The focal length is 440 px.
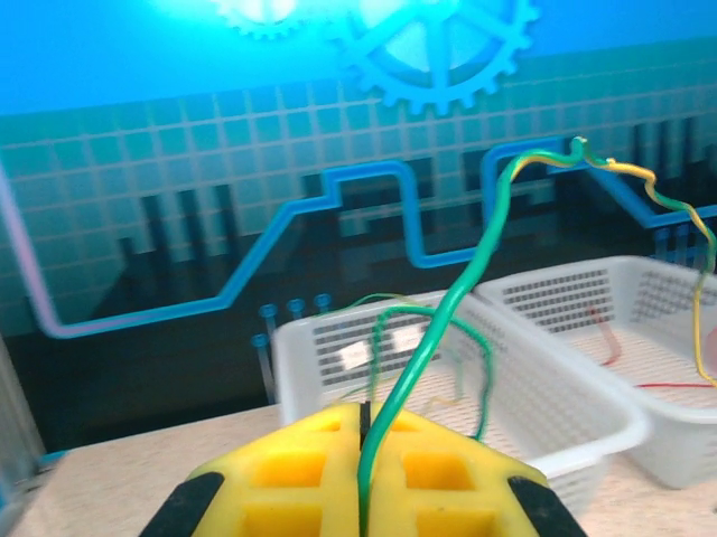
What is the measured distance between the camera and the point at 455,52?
54.9cm

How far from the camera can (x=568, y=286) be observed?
2.086 ft

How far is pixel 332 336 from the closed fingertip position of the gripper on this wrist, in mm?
492

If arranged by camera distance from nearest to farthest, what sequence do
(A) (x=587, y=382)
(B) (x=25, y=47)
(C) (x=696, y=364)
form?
(A) (x=587, y=382)
(B) (x=25, y=47)
(C) (x=696, y=364)

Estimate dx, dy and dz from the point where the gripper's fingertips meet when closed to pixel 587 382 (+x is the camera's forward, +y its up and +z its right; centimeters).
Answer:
(27.0, -6.2, 19.1)

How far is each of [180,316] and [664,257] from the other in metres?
0.73

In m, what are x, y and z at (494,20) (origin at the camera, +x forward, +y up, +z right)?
(0.549, 0.315, 0.173)

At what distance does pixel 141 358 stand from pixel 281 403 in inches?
10.64

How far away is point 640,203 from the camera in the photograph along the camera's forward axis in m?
0.65

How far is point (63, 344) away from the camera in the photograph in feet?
1.76

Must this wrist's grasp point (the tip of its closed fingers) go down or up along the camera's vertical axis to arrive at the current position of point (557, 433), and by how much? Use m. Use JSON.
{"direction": "down", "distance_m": 0.116}

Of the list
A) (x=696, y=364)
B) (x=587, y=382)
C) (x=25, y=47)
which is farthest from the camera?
(x=696, y=364)

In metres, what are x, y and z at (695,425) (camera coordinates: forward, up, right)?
(0.308, -0.113, 0.240)

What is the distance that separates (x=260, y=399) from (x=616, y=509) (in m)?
0.43

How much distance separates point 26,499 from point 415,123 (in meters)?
0.64

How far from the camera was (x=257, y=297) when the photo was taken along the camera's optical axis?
57.1cm

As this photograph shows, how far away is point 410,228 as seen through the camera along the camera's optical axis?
591 millimetres

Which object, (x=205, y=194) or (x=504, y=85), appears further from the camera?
(x=504, y=85)

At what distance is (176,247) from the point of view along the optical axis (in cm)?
53.7

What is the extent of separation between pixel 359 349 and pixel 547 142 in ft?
1.27

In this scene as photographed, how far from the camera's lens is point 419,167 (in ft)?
1.89

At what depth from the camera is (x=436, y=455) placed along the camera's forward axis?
7.0 cm

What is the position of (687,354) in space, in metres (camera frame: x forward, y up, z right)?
(0.544, -0.109, 0.415)

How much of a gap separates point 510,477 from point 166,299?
553 mm

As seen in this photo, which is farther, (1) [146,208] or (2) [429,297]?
(2) [429,297]

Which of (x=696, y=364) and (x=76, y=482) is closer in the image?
(x=76, y=482)

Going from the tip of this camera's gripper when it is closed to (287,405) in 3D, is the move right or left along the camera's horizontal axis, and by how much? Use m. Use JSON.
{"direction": "left", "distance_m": 0.064}
